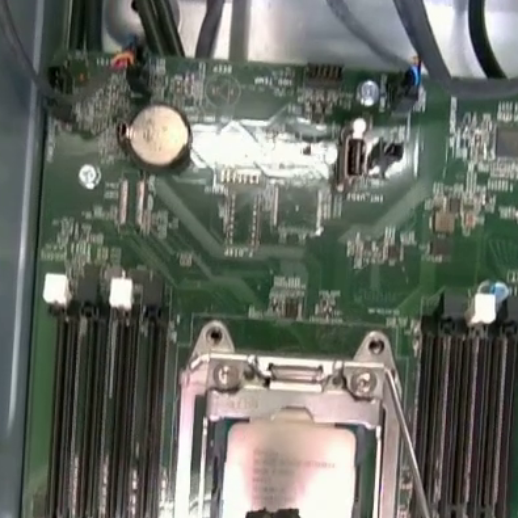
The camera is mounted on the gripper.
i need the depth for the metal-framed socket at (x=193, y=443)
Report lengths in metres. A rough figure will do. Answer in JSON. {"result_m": 0.18}
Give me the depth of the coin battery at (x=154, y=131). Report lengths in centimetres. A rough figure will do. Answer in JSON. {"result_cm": 17}
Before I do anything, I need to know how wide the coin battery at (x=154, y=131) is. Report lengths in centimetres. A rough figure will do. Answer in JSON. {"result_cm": 2}
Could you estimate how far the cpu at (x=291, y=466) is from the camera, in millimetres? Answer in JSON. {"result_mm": 171}
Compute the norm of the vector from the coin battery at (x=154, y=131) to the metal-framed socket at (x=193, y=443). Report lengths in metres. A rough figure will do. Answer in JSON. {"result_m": 0.11}
